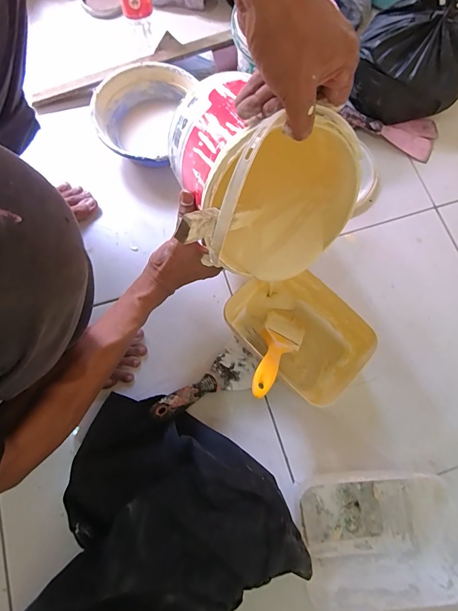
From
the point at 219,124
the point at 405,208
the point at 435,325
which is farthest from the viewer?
the point at 405,208

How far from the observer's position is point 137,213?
23.90 inches

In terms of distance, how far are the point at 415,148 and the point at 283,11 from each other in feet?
1.72

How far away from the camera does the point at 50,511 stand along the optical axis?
468 mm

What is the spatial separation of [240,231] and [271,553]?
1.161 feet

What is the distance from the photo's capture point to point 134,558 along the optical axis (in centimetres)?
36.3

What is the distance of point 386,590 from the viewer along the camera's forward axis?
406 mm

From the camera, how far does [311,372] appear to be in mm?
530

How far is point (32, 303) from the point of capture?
0.18 meters

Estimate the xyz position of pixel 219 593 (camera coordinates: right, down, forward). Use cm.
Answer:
(-1.0, 30.5, 35.7)

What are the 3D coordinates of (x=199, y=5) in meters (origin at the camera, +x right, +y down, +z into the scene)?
(-0.061, -0.618, 0.711)

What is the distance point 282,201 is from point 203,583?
446 millimetres

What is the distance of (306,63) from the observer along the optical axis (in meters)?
0.24

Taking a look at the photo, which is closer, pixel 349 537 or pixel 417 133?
pixel 349 537

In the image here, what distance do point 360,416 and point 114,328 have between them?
1.251 ft

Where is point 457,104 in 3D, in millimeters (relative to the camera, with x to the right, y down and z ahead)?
(442, -387, 649)

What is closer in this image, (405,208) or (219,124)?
(219,124)

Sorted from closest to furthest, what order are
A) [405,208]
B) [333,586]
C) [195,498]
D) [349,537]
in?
[195,498]
[333,586]
[349,537]
[405,208]

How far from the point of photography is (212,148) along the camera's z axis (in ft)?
1.09

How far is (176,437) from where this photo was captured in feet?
1.41

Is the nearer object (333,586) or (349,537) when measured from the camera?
(333,586)

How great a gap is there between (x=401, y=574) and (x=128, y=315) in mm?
481

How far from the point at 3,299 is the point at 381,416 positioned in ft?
1.71
